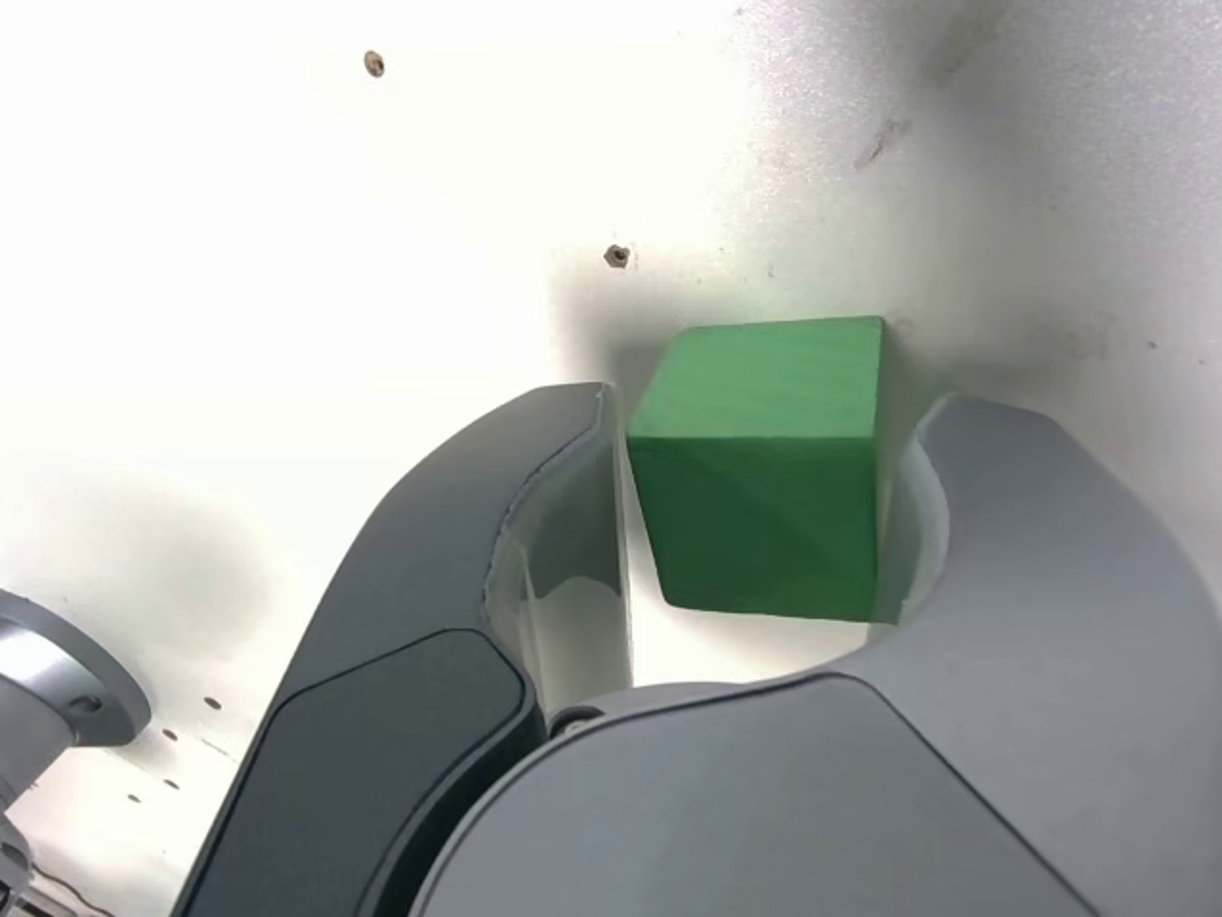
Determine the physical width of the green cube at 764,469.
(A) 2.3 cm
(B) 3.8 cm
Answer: B
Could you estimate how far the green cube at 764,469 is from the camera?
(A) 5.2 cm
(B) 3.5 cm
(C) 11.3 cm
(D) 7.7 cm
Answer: C
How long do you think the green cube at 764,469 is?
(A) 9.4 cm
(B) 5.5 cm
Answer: B
